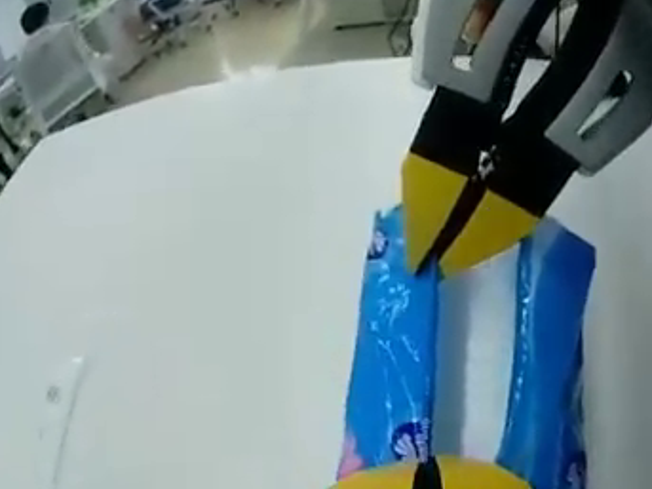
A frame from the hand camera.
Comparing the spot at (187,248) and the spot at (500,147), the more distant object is the spot at (187,248).
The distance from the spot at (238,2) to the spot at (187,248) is 161 inches.
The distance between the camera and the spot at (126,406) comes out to 11 inches.
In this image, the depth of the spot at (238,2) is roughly 138 inches.
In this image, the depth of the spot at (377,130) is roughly 15 inches.
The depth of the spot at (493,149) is 5 inches.
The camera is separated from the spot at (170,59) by 117 inches.
